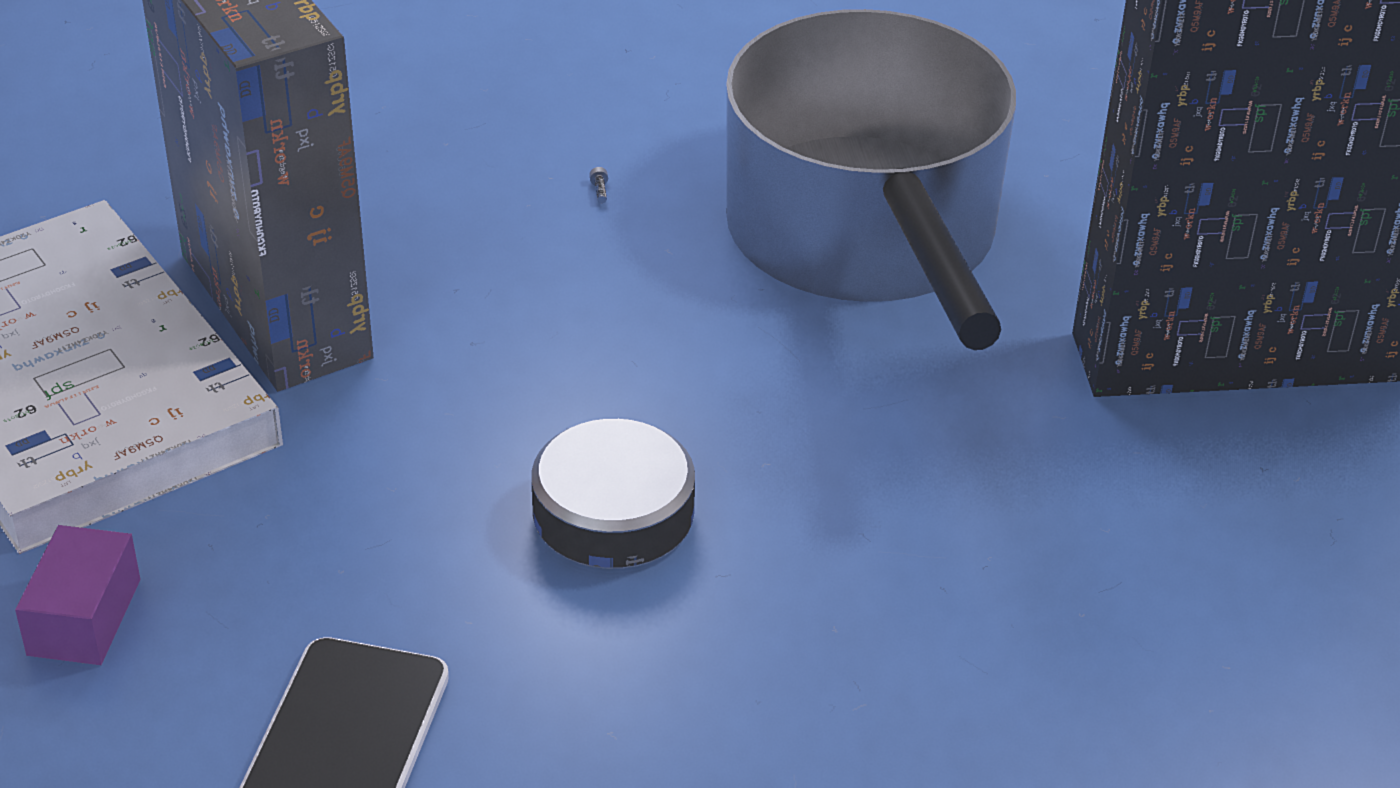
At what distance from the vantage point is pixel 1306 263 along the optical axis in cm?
128.3

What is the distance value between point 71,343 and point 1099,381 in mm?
569

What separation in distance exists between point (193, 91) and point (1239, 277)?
0.570 metres

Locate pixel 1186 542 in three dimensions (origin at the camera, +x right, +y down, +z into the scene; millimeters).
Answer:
(256, 78, 1248)

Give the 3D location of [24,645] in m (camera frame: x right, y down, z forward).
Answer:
(-0.332, 0.123, 1.166)

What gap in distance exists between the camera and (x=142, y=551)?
122.8cm

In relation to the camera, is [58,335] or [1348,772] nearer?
[1348,772]

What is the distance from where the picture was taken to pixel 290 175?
123.8 cm

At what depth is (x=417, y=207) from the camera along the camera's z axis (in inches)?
57.23

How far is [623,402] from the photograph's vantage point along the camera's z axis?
4.338 ft

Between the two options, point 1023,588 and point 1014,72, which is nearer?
point 1023,588

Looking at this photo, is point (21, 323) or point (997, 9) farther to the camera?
point (997, 9)

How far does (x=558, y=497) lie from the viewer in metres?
1.213

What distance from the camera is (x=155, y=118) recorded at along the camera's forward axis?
1.519 m

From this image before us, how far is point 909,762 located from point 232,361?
1.436ft

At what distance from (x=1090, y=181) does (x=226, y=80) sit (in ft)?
1.847

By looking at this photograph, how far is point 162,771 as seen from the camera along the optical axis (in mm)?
1119
